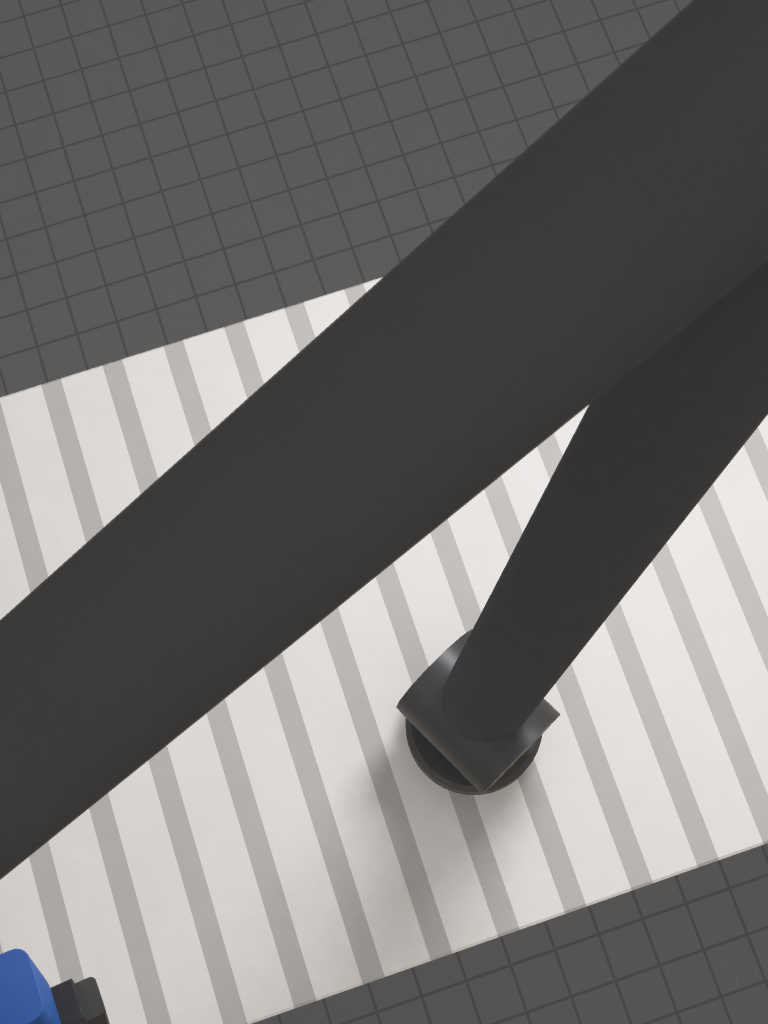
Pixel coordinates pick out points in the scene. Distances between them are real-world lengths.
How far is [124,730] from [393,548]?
0.291 ft

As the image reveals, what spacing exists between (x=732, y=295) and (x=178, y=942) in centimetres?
74.7

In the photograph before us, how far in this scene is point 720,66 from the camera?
1.004 feet

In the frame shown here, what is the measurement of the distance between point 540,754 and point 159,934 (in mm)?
304

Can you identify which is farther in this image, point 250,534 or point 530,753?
point 530,753

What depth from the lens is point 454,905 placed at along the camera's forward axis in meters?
1.019

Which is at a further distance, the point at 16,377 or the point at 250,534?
the point at 16,377

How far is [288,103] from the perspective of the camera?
2102 mm

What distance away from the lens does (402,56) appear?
2.120m

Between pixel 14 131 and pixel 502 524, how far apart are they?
1.320 metres

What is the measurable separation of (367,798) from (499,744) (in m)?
0.160

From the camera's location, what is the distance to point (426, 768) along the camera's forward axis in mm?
1013

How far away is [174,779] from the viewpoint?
104.7cm

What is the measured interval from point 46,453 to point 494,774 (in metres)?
0.445

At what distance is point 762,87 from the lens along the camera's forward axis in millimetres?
303

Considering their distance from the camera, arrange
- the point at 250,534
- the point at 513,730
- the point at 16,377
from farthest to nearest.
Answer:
the point at 16,377 > the point at 513,730 > the point at 250,534

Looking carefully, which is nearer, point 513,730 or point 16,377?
point 513,730

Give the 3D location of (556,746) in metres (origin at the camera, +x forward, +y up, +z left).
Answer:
(1.048, -0.173, -0.127)

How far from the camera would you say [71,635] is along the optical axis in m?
0.372

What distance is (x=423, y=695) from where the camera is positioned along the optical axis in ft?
3.069

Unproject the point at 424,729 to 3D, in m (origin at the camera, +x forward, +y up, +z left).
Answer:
(0.950, -0.146, -0.027)

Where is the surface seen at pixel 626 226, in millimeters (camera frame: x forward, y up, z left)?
(315, 63, -54)

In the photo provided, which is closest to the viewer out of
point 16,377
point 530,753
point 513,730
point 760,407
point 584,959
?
point 760,407
